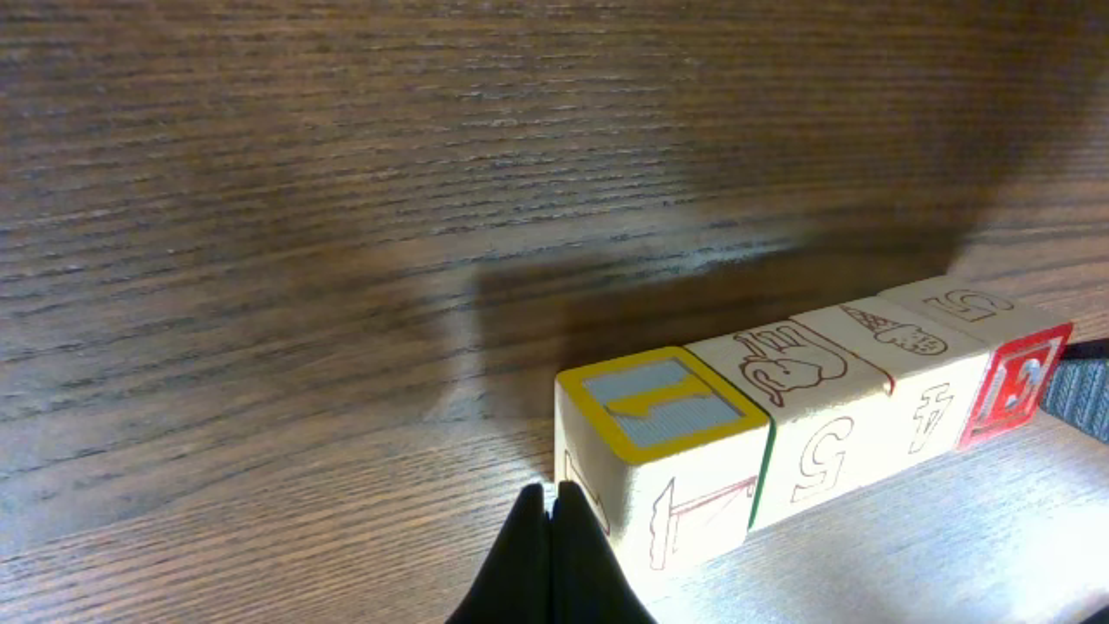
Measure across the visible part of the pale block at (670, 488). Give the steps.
True size ≈ 3.9 cm
Edge pixels: (641, 355), (688, 564)
Size in pixels = √((688 - 641)² + (564 - 355)²) = 214 px
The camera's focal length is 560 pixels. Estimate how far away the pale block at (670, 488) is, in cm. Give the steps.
Distance = focal length × true size / size in pixels = 560 × 3.9 / 214 = 10.2 cm
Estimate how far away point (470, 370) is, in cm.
10.4
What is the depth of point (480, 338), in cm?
10.2
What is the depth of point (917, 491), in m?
0.204
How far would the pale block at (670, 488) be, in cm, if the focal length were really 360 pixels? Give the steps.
Distance = focal length × true size / size in pixels = 360 × 3.9 / 214 = 6.6 cm
